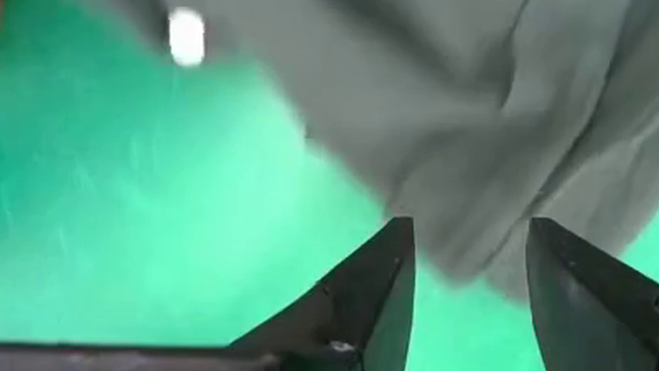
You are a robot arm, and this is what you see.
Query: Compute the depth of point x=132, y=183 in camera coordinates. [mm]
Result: 257
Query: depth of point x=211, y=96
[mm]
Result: 237
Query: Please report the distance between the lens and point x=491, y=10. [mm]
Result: 202
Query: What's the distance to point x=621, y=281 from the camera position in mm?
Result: 71
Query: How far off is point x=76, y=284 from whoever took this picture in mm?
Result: 279
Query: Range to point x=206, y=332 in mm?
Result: 268
